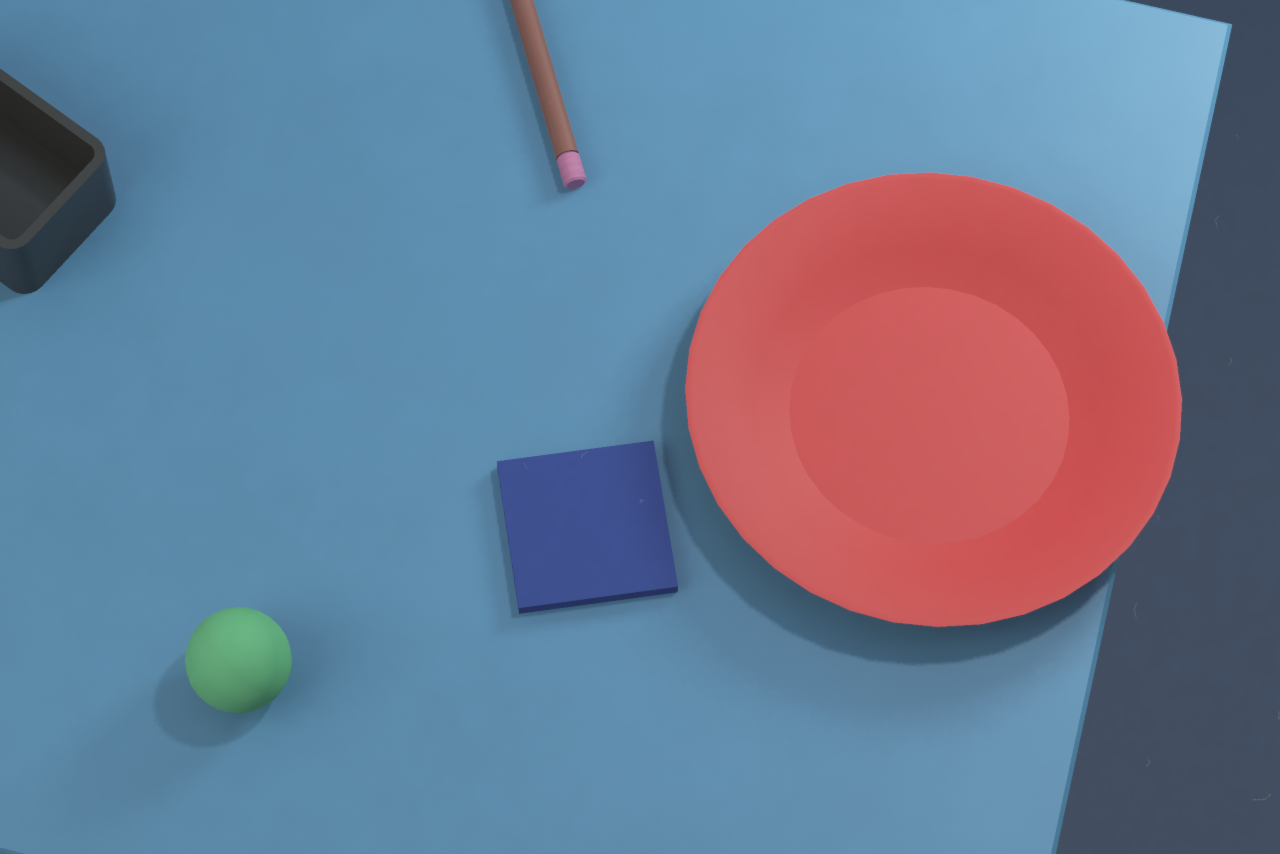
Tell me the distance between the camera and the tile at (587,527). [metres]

1.58 m.

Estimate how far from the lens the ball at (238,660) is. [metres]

1.52 m.

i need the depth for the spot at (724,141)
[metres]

1.66 m.

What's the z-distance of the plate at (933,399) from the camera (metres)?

1.61 m.

